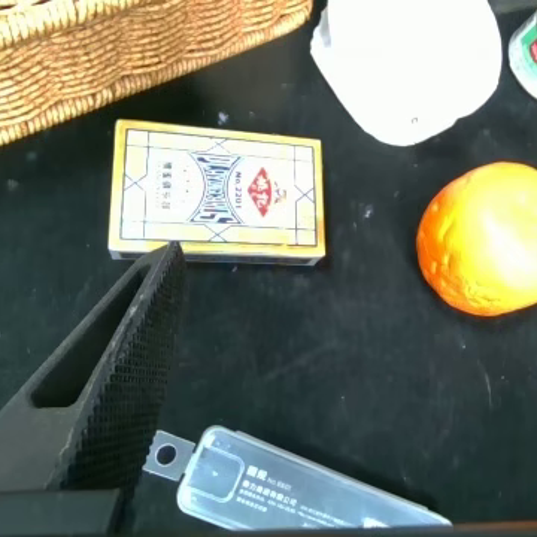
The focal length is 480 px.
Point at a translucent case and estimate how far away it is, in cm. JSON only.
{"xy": [305, 485], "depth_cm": 20.6}
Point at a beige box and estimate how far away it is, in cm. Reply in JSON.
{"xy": [218, 191], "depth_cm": 22.1}
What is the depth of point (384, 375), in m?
0.240
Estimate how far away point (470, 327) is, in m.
0.259
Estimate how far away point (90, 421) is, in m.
0.069
